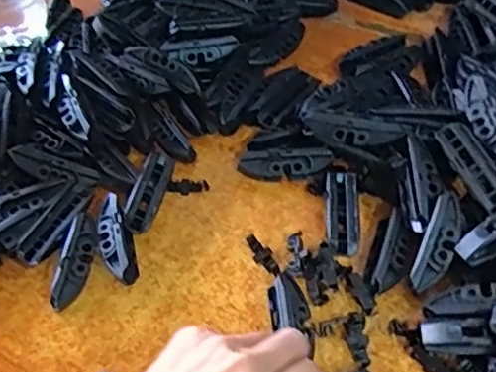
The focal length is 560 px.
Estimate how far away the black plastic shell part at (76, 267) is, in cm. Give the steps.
Endpoints: (88, 213), (57, 311)
Physical span: about 7.2 cm
Apparent span = sqrt((88 - 57)^2 + (311 - 213)^2) = 103 px
Depth = focal length * physical span / apparent span = 560 * 7.2 / 103 = 39.1 cm
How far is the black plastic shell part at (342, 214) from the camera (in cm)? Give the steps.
Endpoints: (341, 171), (343, 257)
Physical span: about 6.2 cm
Apparent span = sqrt((343 - 341)^2 + (257 - 171)^2) = 86 px
Depth = focal length * physical span / apparent span = 560 * 6.2 / 86 = 40.4 cm
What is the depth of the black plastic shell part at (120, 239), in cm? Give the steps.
Endpoints: (108, 193), (126, 285)
Physical span: about 6.7 cm
Apparent span = sqrt((126 - 108)^2 + (285 - 193)^2) = 94 px
Depth = focal length * physical span / apparent span = 560 * 6.7 / 94 = 39.9 cm
